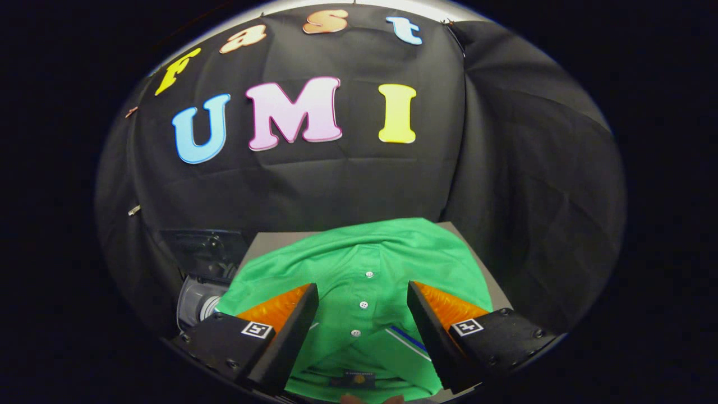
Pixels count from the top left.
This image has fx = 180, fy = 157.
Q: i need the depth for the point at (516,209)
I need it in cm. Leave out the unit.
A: 46.7
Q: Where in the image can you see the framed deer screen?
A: Not in view
